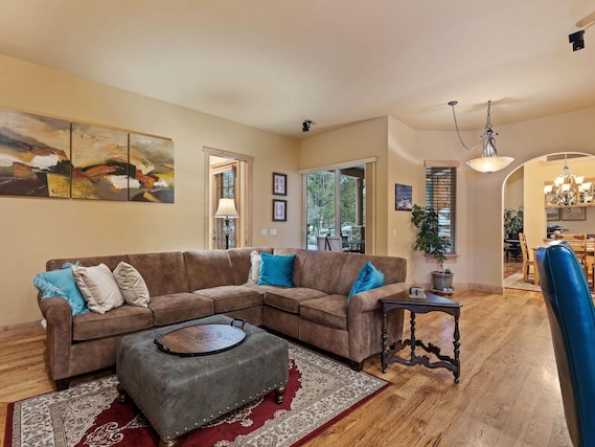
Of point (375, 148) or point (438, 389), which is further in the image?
point (375, 148)

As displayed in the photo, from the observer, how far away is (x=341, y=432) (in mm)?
1922

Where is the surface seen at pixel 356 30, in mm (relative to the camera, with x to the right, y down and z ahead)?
(541, -1778, 2950)

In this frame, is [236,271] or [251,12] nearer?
[251,12]

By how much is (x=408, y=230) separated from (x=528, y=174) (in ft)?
15.3

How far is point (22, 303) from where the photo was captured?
11.7 feet

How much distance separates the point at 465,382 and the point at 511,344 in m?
1.21

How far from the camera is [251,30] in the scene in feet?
9.68

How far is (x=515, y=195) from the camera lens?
1025cm

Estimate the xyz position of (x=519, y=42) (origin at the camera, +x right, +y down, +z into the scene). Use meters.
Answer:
(2.13, -1.74, 3.08)

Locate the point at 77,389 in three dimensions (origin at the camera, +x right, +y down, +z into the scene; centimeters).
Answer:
(-164, 125, 238)

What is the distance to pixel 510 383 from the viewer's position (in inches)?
99.5

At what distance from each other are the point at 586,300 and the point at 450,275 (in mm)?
5043

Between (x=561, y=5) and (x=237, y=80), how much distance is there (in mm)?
3167

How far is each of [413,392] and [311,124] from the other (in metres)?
4.49

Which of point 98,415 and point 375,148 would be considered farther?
point 375,148

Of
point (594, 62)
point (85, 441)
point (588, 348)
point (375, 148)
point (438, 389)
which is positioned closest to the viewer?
point (588, 348)

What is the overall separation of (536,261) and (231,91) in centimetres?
403

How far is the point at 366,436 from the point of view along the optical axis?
190 cm

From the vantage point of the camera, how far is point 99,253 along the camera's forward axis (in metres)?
4.06

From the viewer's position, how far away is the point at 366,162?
18.1 ft

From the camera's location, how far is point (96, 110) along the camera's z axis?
159 inches

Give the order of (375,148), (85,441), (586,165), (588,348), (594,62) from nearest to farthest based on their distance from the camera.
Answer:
(588,348)
(85,441)
(594,62)
(375,148)
(586,165)
